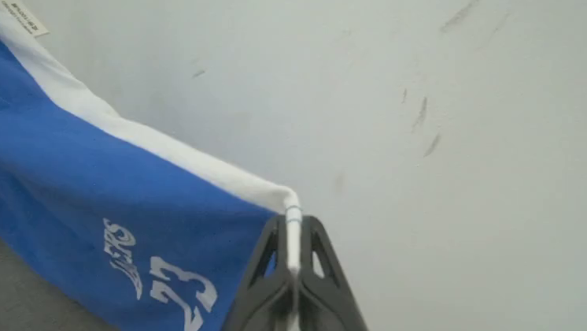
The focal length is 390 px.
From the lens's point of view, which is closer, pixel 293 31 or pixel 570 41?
pixel 570 41

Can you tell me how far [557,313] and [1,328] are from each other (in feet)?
1.063

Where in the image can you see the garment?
(53, 165)

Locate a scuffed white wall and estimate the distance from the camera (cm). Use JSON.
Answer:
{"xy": [541, 94], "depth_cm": 20.8}

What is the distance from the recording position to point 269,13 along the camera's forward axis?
0.290 m

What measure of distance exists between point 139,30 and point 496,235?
0.339 metres

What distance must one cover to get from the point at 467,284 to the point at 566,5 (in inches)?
6.48

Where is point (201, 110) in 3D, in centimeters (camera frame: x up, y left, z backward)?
(4.7, 8.0, -34.4)

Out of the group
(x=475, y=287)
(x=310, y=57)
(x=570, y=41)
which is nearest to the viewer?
(x=570, y=41)

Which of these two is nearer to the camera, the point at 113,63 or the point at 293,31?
the point at 293,31

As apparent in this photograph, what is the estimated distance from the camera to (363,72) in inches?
10.22

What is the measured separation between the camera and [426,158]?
24.6 centimetres

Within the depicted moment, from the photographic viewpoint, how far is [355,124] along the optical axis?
269mm

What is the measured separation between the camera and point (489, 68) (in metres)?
0.220

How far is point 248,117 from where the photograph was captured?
31.8 centimetres

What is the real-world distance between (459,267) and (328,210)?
3.90 inches

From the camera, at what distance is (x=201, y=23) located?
0.326 m

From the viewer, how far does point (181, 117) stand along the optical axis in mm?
359

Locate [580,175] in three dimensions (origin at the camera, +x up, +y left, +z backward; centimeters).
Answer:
(-0.5, -15.2, -20.3)
